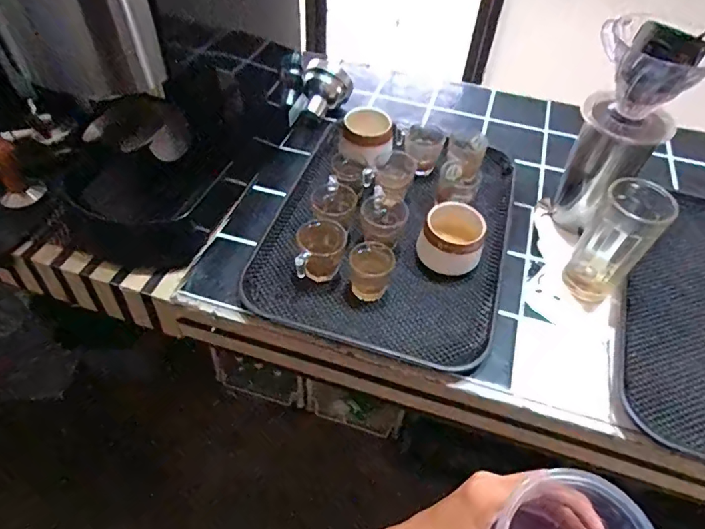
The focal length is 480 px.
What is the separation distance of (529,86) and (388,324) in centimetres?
168.1

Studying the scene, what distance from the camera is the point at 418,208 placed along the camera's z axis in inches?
25.64

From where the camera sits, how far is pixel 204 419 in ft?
4.388

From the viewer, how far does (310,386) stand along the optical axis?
1423mm

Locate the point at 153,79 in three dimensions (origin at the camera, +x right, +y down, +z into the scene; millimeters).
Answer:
(-194, -180, 471)

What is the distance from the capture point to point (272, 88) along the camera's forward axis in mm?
772

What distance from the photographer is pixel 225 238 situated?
621mm

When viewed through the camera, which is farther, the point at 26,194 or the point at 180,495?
the point at 180,495

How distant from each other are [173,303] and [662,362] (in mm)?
556

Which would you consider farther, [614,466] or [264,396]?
[264,396]

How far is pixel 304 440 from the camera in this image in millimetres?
1412

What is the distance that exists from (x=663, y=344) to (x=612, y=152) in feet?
0.745

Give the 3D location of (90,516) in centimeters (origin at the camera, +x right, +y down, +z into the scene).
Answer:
(-50.2, 48.3, 92.3)

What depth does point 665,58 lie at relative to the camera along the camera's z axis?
486mm

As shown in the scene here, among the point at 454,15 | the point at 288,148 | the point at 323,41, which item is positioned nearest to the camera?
the point at 288,148

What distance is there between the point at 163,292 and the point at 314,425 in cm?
96.7

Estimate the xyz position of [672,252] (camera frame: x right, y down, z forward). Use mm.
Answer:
(402, -16, 608)

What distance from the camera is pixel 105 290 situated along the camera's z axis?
0.586 metres

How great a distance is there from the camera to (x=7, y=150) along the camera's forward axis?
62.9cm

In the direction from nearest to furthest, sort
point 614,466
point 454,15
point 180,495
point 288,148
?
point 614,466
point 288,148
point 180,495
point 454,15

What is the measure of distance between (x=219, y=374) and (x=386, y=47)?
1436 millimetres

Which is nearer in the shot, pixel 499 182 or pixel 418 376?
pixel 418 376

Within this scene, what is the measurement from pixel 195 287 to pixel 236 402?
881mm
